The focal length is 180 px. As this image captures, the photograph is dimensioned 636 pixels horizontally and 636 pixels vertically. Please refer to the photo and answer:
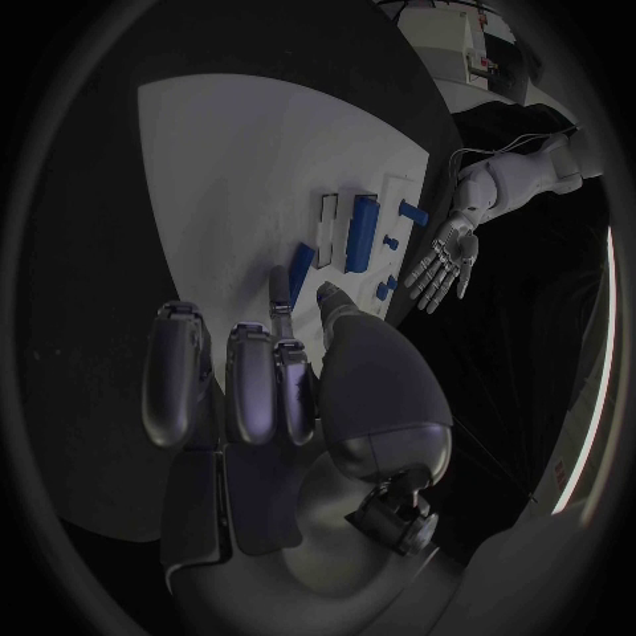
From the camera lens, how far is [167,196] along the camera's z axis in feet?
0.229

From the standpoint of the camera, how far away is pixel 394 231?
252mm

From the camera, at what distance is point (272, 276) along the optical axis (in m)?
0.133

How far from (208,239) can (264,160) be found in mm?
55

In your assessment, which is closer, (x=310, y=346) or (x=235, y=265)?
(x=235, y=265)

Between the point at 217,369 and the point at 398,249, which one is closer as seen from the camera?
the point at 217,369

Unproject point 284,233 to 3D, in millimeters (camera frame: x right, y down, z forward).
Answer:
(-24, -55, 137)

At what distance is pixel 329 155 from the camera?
127 millimetres

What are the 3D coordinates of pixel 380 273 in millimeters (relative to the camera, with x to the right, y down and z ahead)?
(115, -61, 289)

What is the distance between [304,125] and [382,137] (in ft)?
0.361

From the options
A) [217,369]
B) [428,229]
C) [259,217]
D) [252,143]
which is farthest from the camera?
[428,229]

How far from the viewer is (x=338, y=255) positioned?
0.175m

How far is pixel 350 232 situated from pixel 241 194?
106mm

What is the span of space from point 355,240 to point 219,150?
13.1 cm

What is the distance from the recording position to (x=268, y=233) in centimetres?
12.8

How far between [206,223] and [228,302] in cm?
5.3

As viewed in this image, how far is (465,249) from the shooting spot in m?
0.290

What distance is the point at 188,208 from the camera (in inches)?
3.21

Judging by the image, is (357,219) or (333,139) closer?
(333,139)

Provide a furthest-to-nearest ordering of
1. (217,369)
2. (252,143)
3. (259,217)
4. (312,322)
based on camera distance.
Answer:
(312,322) → (217,369) → (259,217) → (252,143)

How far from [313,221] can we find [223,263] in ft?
0.267

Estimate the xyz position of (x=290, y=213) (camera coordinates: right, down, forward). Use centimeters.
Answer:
(-1.8, -6.6, 13.2)

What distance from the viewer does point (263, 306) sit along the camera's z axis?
0.156 metres
